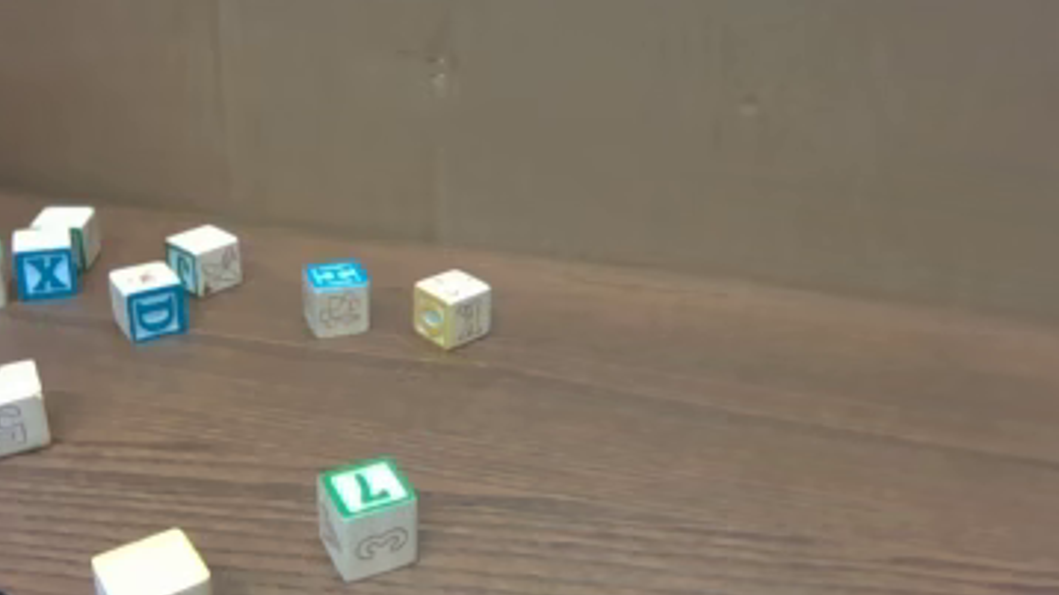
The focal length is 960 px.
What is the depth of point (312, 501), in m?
0.40
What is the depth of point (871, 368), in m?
0.53
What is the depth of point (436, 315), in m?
0.51
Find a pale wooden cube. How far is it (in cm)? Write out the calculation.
Pixel: (451, 297)
Opposite edges: (452, 270), (452, 347)
Size in the image = 347 − 270 = 77 px
Real size ≈ 4.2 cm
Depth = focal length × real size / size in the image = 960 × 4.2 / 77 = 52.4 cm
